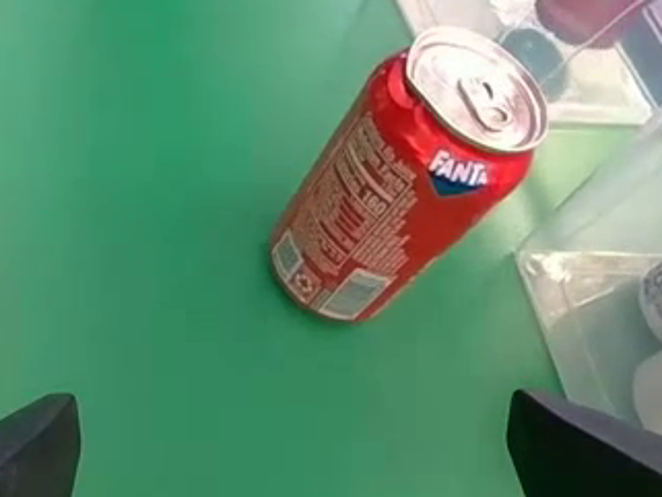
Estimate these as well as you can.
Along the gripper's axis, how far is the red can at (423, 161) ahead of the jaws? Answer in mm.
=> roughly 129 mm
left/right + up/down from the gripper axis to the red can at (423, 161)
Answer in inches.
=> right 1.8 in and up 1.1 in
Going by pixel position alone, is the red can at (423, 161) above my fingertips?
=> yes
